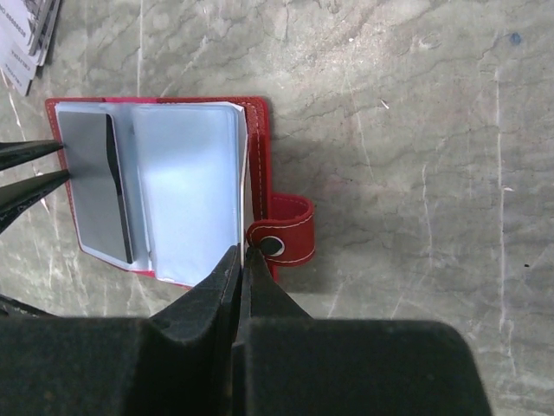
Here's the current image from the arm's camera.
Query: Estimate the camera's range to the surface at column 456, row 93. A rough figure will do.
Result: 12 centimetres.
Query: Estimate the distance from the camera to the surface at column 141, row 387. A rough figure will do.
Result: 3 centimetres.
Query: The surface at column 263, row 26: more than 8 centimetres from the lens or not?
Result: Yes.
Query: From where this photo was taken, how far away is the surface at column 363, row 91? A rough figure will do.
Result: 13 centimetres.
Query: For this image, is the camera closer to the surface at column 504, row 111 or not, when compared with the surface at column 219, row 221?
Result: Yes.
Query: The surface at column 504, row 111 and the surface at column 219, row 221: distance? A rough figure will do.
Result: 12 centimetres.
Query: Let me check the distance from the surface at column 37, row 282 to the surface at column 263, row 26. A rough figure will do.
Result: 31 centimetres.
